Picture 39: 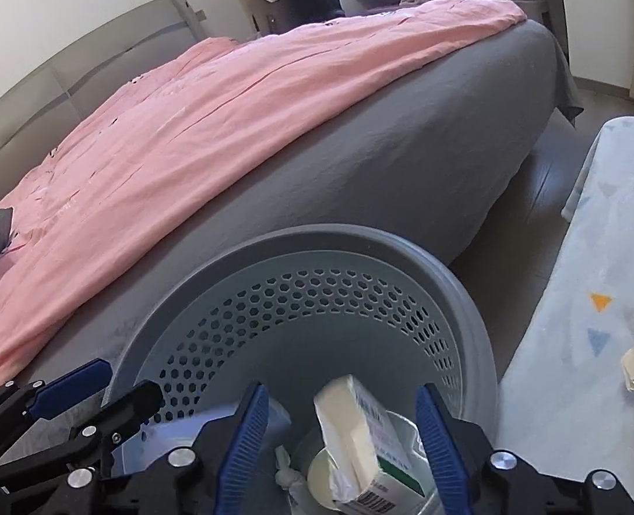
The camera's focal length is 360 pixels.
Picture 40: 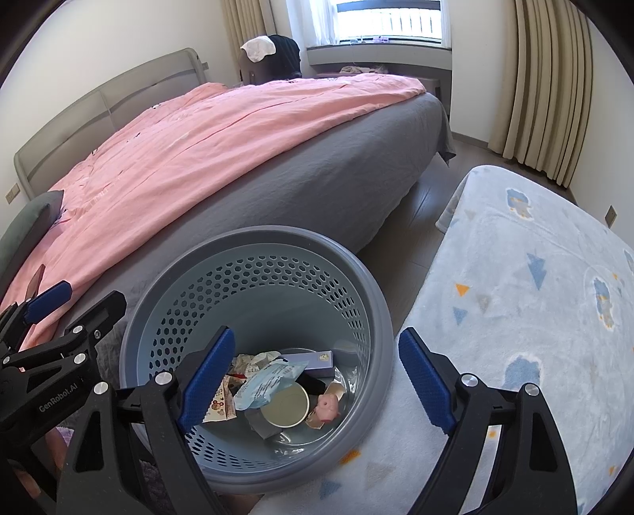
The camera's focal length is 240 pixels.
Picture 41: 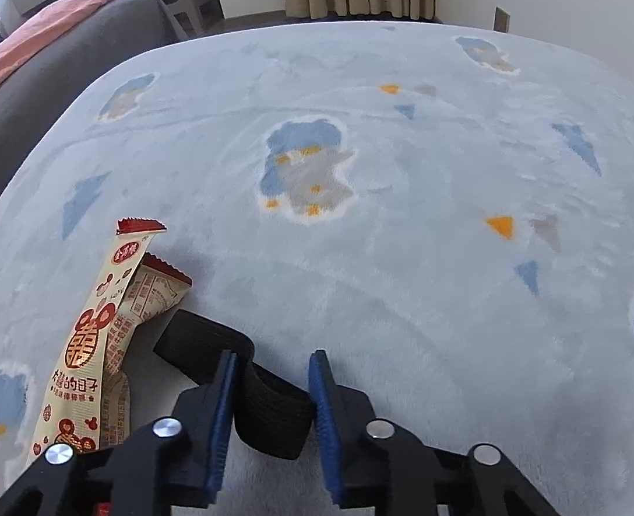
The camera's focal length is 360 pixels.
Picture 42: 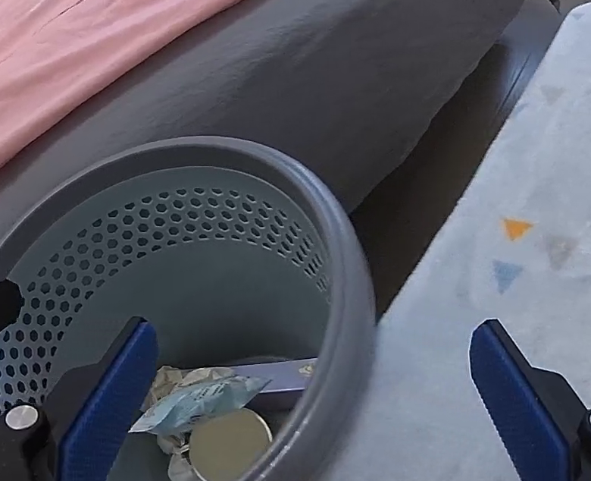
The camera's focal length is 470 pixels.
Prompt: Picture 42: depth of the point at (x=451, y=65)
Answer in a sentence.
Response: It's roughly 634 mm from the lens.

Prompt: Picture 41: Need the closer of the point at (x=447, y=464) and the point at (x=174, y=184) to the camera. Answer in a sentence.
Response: The point at (x=447, y=464) is in front.

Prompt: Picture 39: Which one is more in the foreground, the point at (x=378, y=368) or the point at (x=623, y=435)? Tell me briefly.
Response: The point at (x=623, y=435).

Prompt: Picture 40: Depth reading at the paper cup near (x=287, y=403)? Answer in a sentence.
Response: I'd estimate 295 mm.

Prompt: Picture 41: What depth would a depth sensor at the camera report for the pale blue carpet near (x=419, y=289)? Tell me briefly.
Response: 142 mm, roughly.

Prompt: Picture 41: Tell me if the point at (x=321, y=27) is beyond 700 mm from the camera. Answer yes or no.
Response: no

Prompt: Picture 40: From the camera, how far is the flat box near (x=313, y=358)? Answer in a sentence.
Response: The depth is 375 mm.

